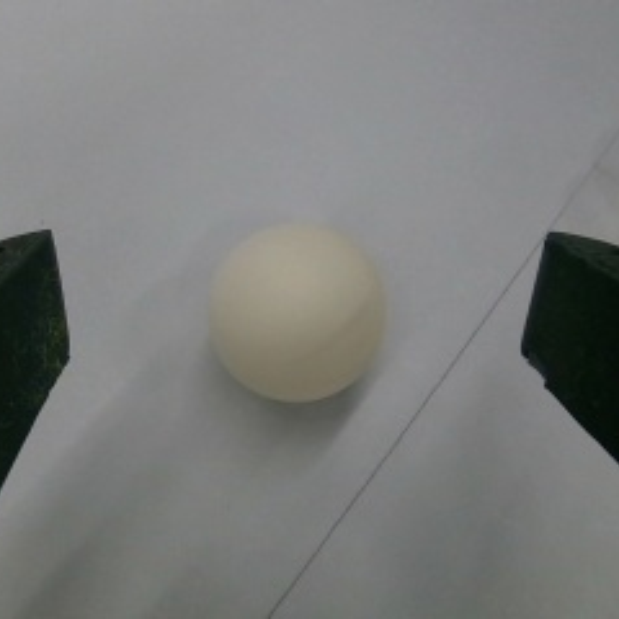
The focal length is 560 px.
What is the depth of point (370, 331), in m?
0.120
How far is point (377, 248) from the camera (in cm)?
15.9
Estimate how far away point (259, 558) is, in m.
0.124
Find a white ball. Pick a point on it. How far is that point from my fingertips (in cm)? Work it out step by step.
Where the fingertips would meet: pixel (284, 285), depth ~ 10.8 cm
White ball: pixel (295, 290), depth ~ 11.0 cm
Forward = object depth - fingertip depth = 11.0 - 10.8 = 0.2 cm
Right of the fingertips ~ 0.2 cm
Down from the fingertips ~ 0.1 cm
Total distance = sqrt(forward**2 + right**2 + down**2) = sqrt(0.2**2 + 0.2**2 + 0.1**2) = 0.3 cm
